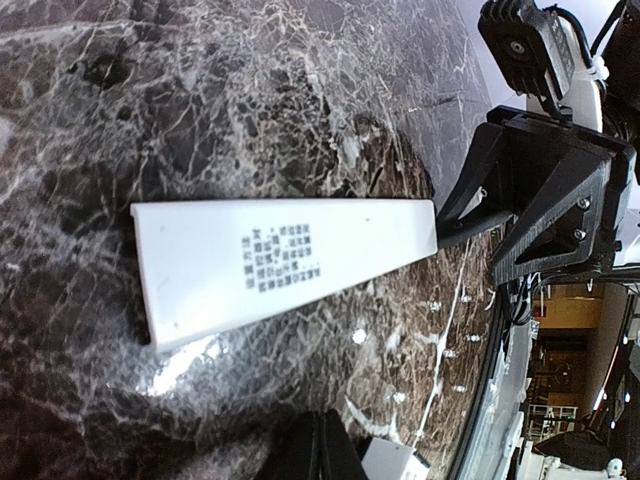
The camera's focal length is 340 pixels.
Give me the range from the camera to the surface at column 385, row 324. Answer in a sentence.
The surface at column 385, row 324 is at a depth of 135mm.
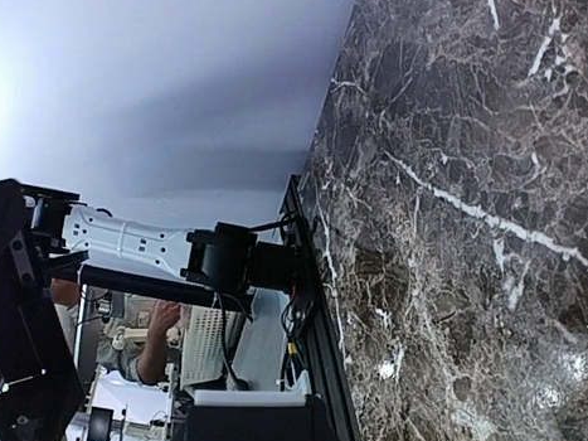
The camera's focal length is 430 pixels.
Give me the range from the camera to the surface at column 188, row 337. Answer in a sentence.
The surface at column 188, row 337 is at a depth of 982mm.
